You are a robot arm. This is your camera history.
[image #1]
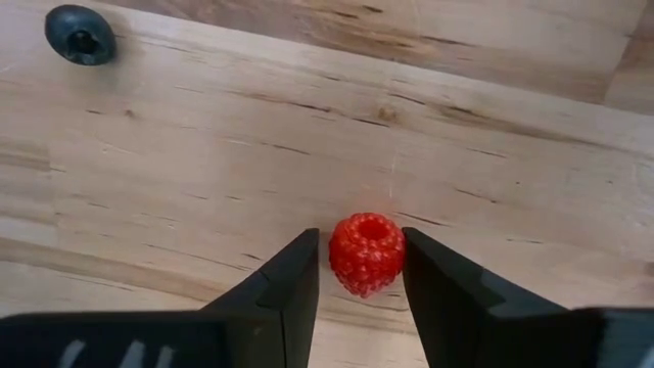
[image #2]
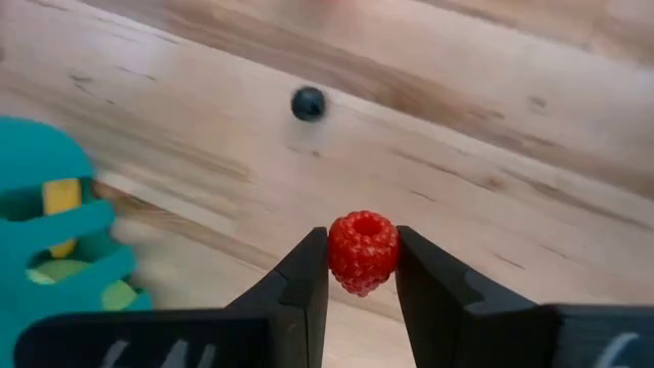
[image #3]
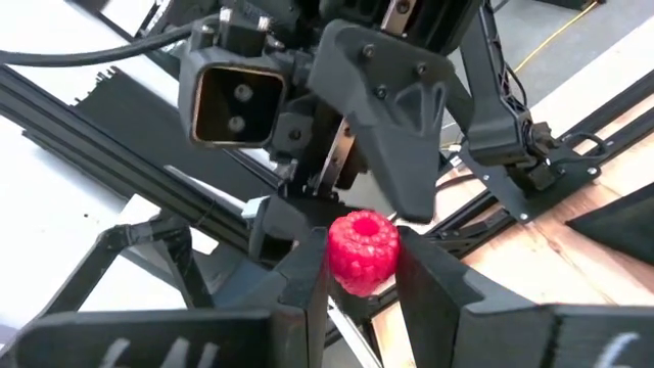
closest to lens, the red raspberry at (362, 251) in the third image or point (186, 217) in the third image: The red raspberry at (362, 251) in the third image.
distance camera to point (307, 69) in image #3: 15.5cm.
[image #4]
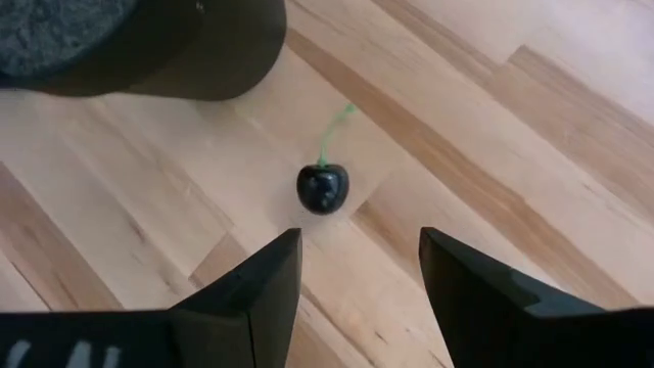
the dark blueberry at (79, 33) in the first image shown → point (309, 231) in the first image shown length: 8.3cm.
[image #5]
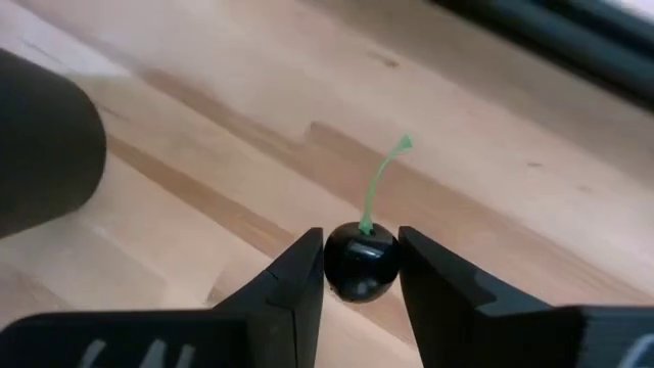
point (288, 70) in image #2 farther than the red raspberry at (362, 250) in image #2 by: 5.5cm.
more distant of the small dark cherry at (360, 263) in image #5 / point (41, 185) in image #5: Point (41, 185) in image #5.
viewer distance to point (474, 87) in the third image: 42.0cm.
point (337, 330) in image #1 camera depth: 12.9cm.
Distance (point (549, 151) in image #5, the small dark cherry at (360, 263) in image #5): 11.1cm.
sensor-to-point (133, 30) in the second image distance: 16.0cm.
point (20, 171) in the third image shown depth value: 217.6cm.
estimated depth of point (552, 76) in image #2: 13.1cm.
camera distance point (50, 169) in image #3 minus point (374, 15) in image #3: 213.4cm.
